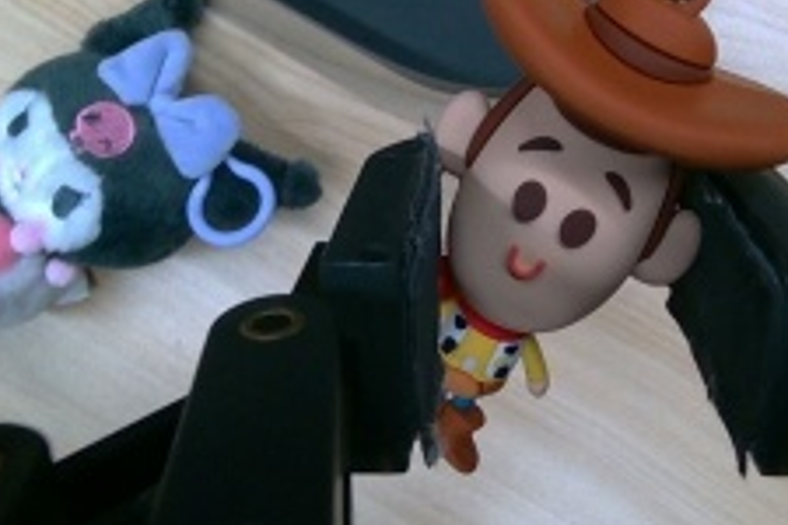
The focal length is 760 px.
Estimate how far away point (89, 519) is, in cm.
6.2
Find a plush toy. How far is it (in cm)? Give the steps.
Position in the image: (117, 169)
Edges: (11, 90), (122, 269)
Size in the image = √((122 − 11)² + (269 − 90)²) = 211 px
Actual size ≈ 6.5 cm
Depth = focal length × actual size ÷ size in the image = 760 × 6.5 ÷ 211 = 23.4 cm
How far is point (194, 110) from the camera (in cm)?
23.6
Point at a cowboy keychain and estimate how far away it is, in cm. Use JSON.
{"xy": [569, 159], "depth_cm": 8.9}
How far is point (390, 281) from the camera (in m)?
0.074
